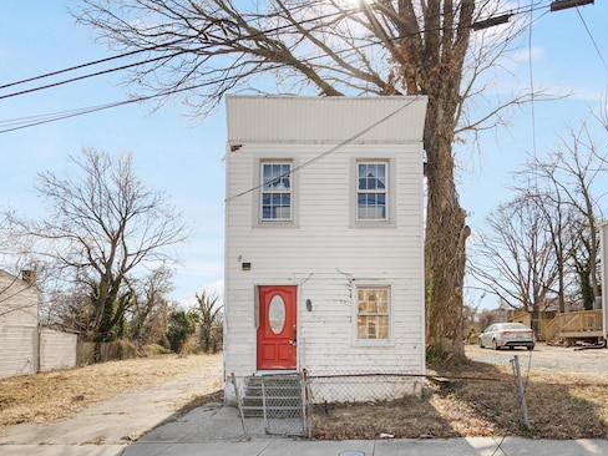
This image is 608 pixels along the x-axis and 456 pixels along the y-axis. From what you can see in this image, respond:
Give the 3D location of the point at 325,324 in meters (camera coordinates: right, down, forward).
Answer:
(0.44, 1.94, 12.67)

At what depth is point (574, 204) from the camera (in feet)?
139

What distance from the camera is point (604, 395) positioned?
11.3 m

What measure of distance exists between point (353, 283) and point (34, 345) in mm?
15199

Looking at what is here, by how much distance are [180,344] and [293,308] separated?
2341cm

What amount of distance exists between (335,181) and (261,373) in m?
4.18

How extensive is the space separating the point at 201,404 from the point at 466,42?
11620 mm

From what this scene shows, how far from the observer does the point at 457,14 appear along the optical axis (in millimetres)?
17488

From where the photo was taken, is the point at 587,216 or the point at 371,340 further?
the point at 587,216

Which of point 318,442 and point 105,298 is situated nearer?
point 318,442

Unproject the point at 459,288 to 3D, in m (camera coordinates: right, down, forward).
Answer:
(3.99, 1.55, 16.29)

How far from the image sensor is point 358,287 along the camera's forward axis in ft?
42.1

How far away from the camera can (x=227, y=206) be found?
13000 millimetres

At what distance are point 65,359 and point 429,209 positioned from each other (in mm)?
16763

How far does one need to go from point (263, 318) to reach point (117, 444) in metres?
3.98

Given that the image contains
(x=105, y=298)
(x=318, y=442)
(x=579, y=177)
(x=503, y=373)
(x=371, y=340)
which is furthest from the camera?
(x=579, y=177)

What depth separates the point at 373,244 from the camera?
12.9m

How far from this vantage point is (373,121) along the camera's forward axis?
1314 centimetres

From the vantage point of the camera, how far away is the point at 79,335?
29.2 meters

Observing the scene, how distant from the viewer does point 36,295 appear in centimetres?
2362

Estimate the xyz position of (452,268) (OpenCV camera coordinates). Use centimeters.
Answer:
(382, 104, 1628)

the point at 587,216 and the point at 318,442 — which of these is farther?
the point at 587,216

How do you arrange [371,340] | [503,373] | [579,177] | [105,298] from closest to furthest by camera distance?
[371,340], [503,373], [105,298], [579,177]
